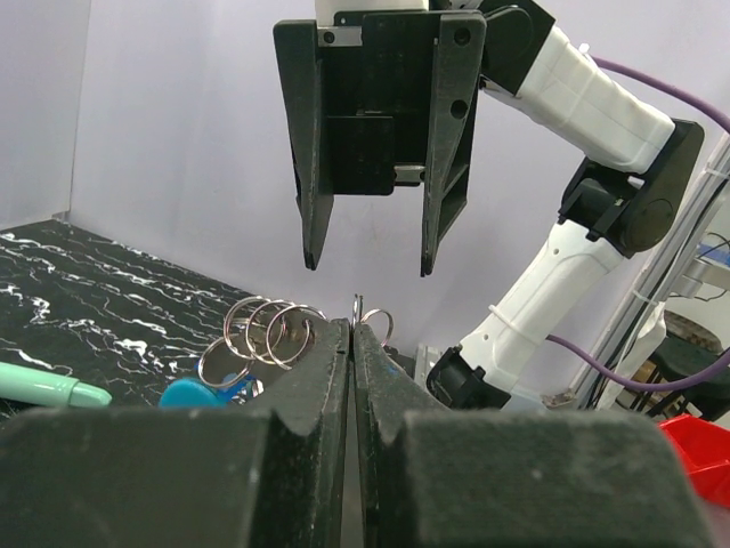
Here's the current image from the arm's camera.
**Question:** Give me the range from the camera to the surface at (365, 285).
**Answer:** approximately 81.8 centimeters

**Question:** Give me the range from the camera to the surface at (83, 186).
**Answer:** approximately 86.8 centimeters

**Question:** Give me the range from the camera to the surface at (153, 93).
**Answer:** approximately 77.9 centimeters

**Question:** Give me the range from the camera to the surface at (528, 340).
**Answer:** approximately 48.9 centimeters

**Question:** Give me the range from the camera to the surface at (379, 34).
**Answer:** approximately 22.5 centimeters

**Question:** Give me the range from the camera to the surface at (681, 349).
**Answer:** approximately 161.5 centimeters

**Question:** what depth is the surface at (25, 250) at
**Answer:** approximately 71.2 centimeters

